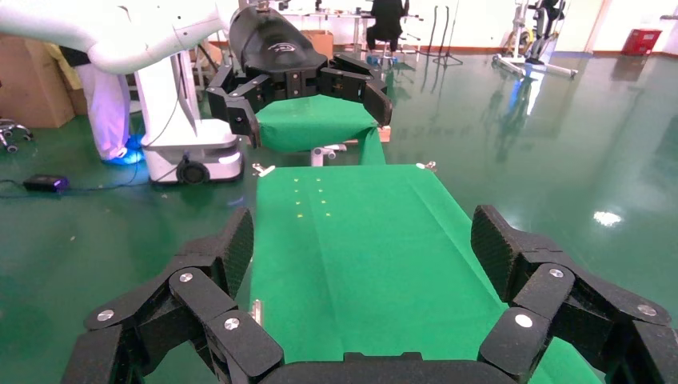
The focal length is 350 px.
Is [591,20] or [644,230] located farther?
[591,20]

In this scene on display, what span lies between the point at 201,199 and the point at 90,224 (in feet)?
1.690

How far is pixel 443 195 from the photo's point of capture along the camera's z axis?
1002mm

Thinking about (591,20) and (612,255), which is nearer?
(612,255)

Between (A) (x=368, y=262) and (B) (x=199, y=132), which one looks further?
(B) (x=199, y=132)

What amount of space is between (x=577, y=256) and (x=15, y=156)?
3346 mm

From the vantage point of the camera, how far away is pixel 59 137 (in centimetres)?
251.6

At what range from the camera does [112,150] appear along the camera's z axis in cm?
205.4

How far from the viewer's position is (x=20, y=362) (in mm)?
1095

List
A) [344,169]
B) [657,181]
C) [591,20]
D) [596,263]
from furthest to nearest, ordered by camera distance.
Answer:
1. [591,20]
2. [657,181]
3. [596,263]
4. [344,169]

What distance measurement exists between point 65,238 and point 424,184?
5.291 ft

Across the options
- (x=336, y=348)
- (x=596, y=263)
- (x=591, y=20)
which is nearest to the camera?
(x=336, y=348)

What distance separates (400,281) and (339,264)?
0.135m

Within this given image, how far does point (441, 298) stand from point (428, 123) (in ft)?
7.864

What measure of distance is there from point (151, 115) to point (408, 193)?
4.611ft

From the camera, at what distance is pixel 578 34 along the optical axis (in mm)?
5001

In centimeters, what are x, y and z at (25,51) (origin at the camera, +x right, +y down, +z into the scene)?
(-210.5, -96.1, 230.4)

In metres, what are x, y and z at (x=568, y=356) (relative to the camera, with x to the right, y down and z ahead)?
(0.378, 0.268, 0.576)

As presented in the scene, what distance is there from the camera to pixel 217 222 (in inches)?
66.30

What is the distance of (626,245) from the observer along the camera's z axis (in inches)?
65.82

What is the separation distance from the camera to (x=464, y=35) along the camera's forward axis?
4.833 meters

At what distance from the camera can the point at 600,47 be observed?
5062mm

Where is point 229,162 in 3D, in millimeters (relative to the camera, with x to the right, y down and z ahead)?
(-624, -190, 1952)
